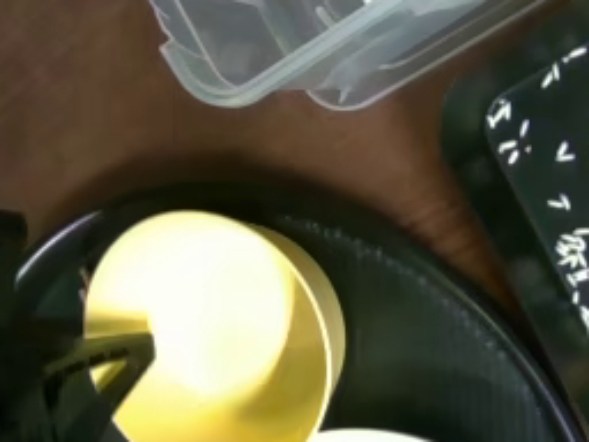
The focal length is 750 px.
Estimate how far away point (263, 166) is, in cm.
34.4
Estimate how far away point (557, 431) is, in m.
0.312
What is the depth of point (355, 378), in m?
0.344
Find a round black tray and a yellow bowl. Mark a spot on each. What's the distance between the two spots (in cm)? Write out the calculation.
Round black tray: pixel (442, 383), depth ≈ 32.9 cm
Yellow bowl: pixel (208, 282), depth ≈ 34.8 cm
Offset across the image ≈ 11.6 cm
Depth offset = 34.8 − 32.9 = 1.9 cm
Distance = √(offset across the image² + depth offset²) = √(11.6² + 1.9²) = 11.8 cm
